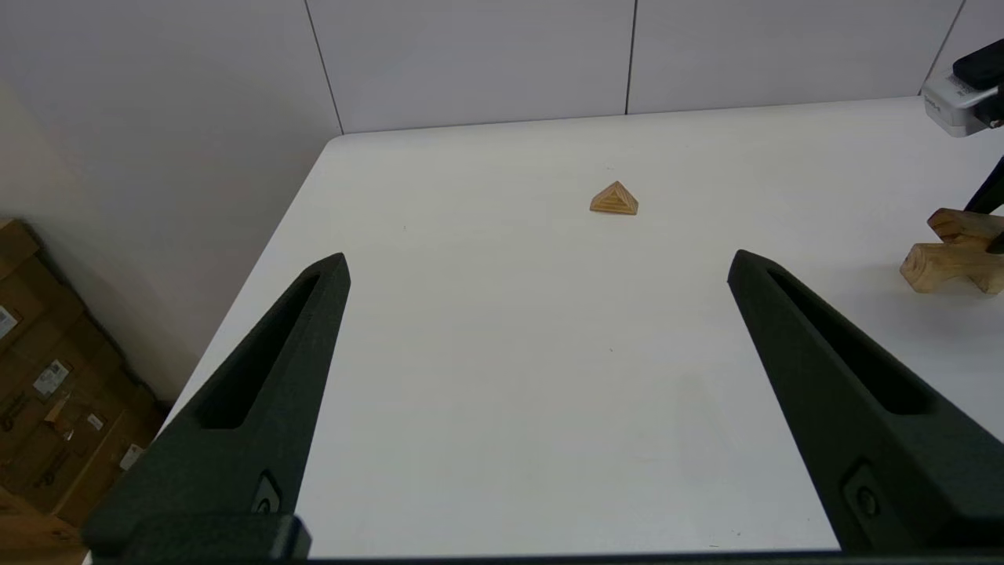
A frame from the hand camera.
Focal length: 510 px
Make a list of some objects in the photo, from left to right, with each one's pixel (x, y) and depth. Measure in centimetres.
brown cardboard box: [16, 245], 86.2 cm
brown cardboard box: [27, 293], 88.6 cm
brown cardboard box: [30, 348], 89.6 cm
brown cardboard box: [37, 393], 91.0 cm
brown cardboard box: [46, 467], 93.6 cm
brown cardboard box: [133, 432], 115.5 cm
wooden triangle block: [616, 198], 51.5 cm

